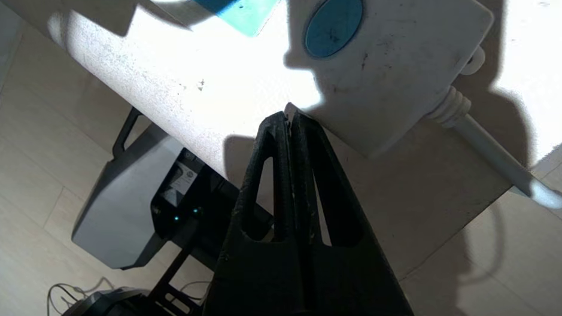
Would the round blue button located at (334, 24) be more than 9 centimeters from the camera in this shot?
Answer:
Yep.
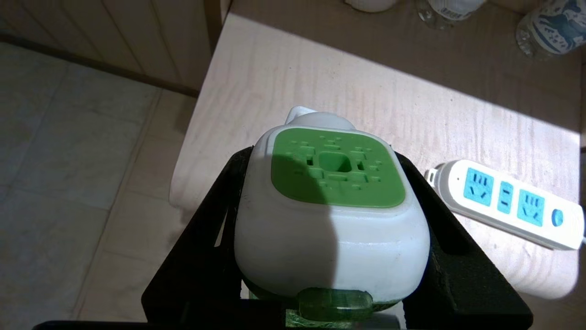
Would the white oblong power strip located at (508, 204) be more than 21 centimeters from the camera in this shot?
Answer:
Yep.
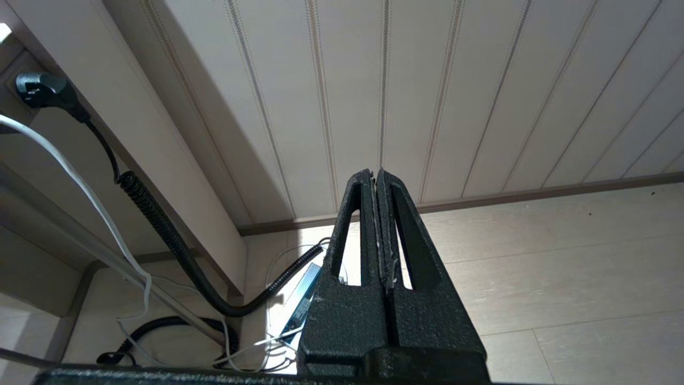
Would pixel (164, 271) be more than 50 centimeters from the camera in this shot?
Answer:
Yep.
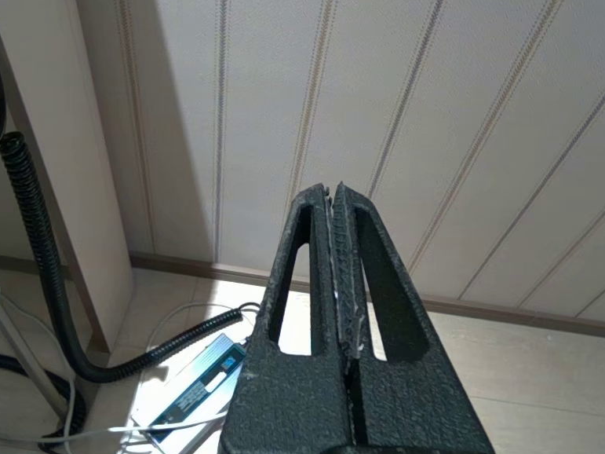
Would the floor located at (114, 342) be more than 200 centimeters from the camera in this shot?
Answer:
Nope.
